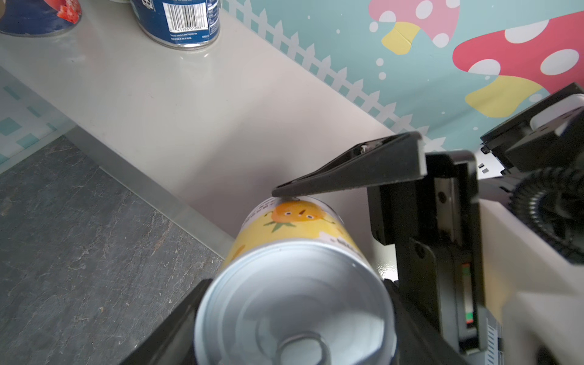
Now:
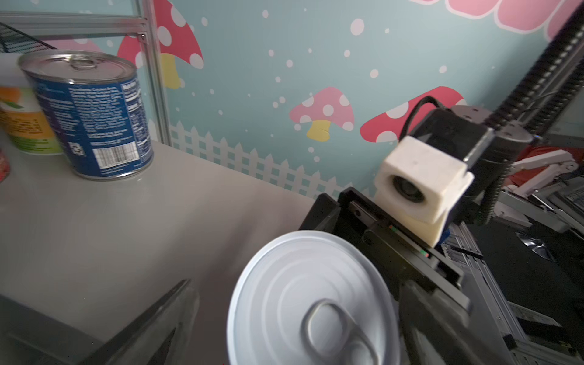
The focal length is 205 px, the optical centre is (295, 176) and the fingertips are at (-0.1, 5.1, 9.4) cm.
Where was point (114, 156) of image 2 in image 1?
[184, 18]
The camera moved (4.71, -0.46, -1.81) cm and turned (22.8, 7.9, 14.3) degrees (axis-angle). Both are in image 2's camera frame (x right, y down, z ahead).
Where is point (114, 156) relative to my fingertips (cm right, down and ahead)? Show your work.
In image 1: (184, 18)
Lens distortion: small
Without the rotation = (184, 18) rotated by (-22.8, -7.9, -14.3) degrees = (144, 144)
Disparity in x = 144 - 114 = 30 px
Pixels from centre = 144 - 295 = -151 px
Depth = (focal length * move right - pixels from centre * move ahead) / disparity = (205 * 4.71 - (-151) * (-1.81)) / 30 = (965.55 - 273.31) / 30 = 692.24 / 30 = 23.1 cm
Right of the camera ~ -20.5 cm
Down from the camera ~ -2.1 cm
Offset = (right, down, depth) - fingertips = (-20.5, -2.1, 23.1) - (-0.1, 5.1, 9.4) = (-20.4, -7.2, 13.7) cm
Between the fingers? no
